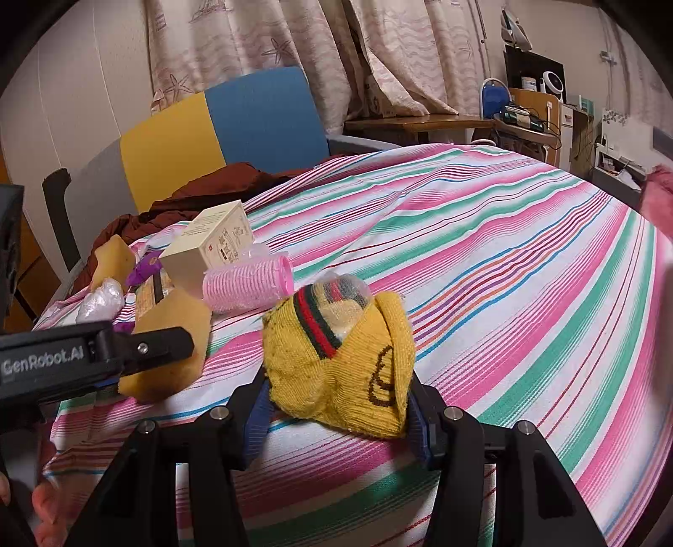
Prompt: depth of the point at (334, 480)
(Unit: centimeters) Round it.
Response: Roughly 9 cm

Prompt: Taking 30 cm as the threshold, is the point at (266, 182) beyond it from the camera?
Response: Yes

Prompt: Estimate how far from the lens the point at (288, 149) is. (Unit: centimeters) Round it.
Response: Roughly 79 cm

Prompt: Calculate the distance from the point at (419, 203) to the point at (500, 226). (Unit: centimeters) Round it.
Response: Roughly 9 cm

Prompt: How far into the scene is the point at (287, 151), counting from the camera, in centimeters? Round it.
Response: Roughly 80 cm

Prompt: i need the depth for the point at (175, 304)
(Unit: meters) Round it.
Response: Roughly 0.14 m

